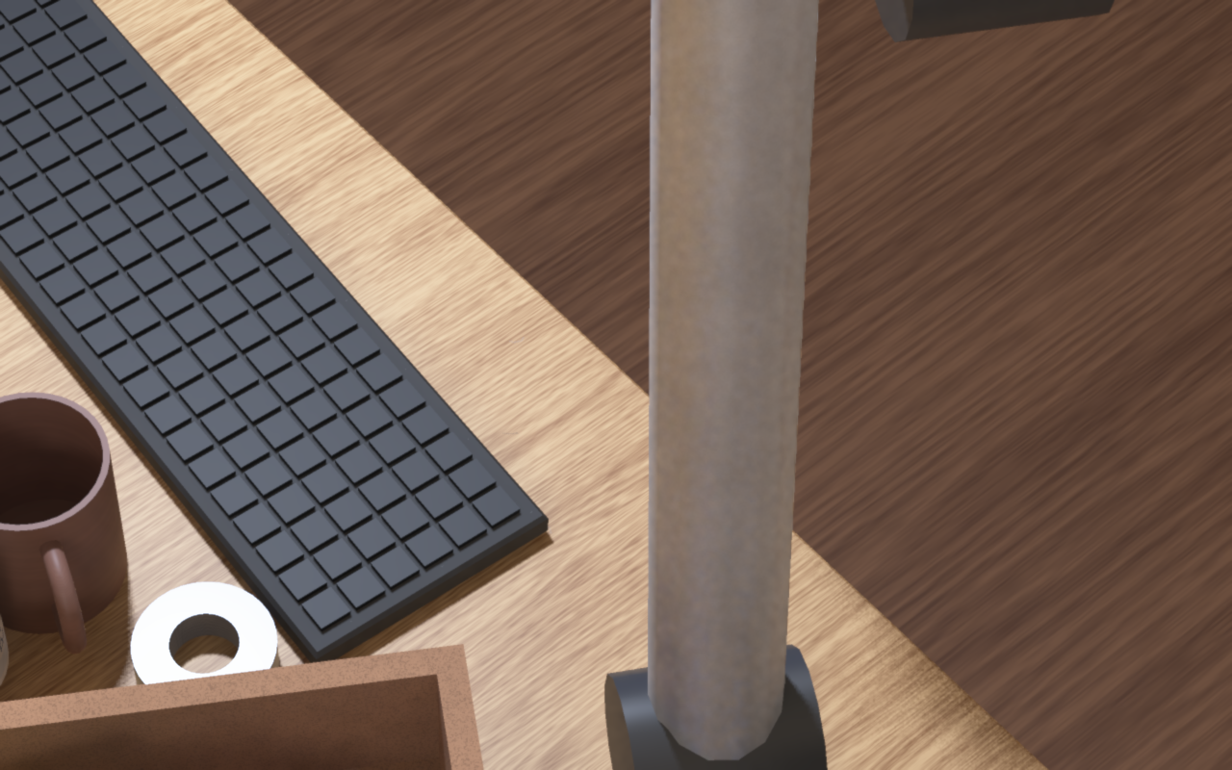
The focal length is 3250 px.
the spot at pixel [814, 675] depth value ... 148cm.
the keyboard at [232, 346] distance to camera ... 156cm.
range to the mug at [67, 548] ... 143cm.
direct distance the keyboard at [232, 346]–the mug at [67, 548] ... 17cm.
